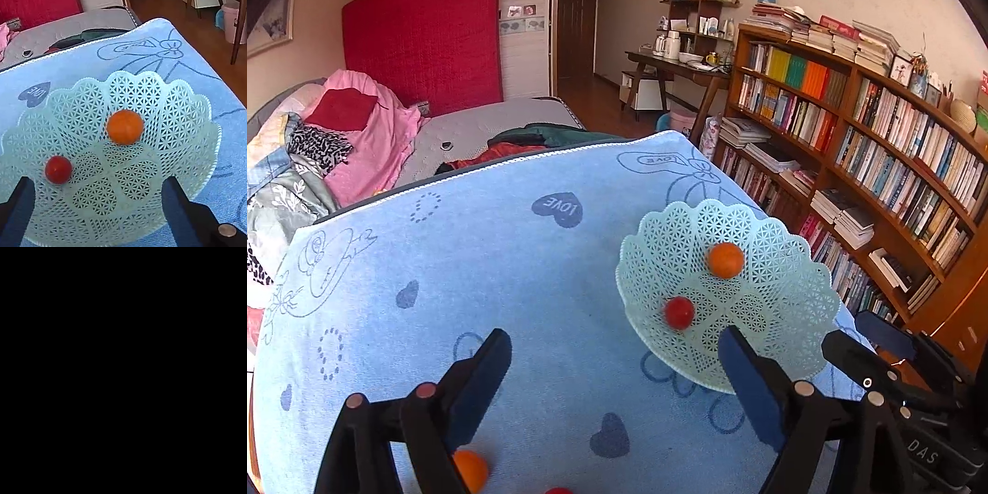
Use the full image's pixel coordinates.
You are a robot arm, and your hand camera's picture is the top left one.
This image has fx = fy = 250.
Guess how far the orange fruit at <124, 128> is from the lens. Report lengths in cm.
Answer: 25.8 centimetres
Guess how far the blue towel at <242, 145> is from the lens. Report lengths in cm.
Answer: 23.5 centimetres
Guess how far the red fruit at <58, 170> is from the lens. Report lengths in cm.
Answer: 24.8 centimetres
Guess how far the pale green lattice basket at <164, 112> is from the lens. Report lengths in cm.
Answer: 26.5 centimetres
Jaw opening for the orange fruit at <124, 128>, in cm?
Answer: 4.1 centimetres
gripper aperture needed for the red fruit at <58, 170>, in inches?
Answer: 1.1 inches
